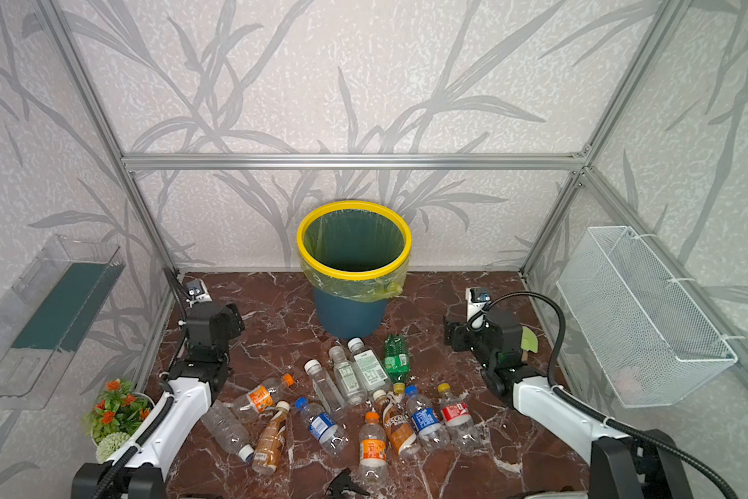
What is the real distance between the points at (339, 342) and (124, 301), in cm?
60.2
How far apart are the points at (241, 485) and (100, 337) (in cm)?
50.3
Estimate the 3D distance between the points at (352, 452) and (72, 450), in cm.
61.7
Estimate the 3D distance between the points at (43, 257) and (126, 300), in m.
0.313
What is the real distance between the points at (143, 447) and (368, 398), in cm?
57.7
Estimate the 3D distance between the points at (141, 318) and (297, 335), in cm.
47.1
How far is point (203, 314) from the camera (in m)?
0.645
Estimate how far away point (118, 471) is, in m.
0.422
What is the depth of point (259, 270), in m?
1.265
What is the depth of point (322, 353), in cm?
103.8
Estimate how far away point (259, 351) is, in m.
1.045
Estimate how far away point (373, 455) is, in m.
0.801
